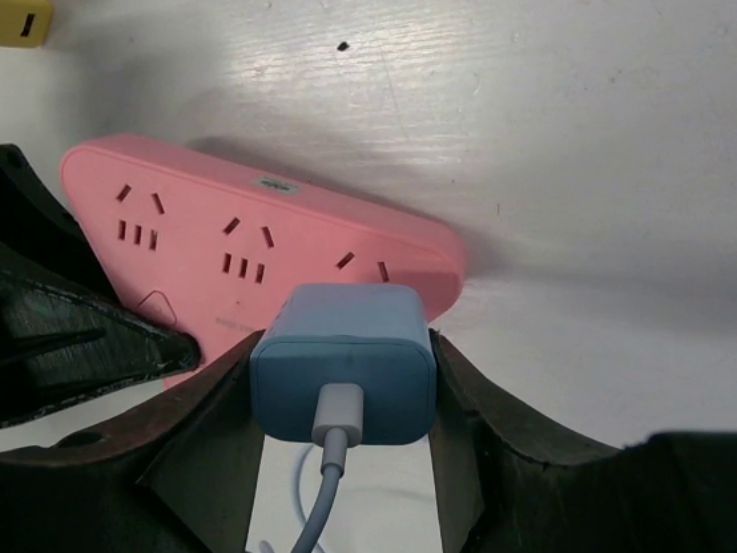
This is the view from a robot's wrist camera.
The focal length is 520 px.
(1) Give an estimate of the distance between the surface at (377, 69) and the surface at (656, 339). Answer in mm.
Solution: 139 millimeters
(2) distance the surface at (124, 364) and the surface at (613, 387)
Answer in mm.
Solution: 186 millimeters
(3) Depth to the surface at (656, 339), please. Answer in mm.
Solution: 183 millimeters
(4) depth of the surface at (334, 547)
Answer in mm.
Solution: 277 millimeters
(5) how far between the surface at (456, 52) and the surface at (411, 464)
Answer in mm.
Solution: 175 millimeters
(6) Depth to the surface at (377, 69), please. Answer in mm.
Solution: 192 millimeters
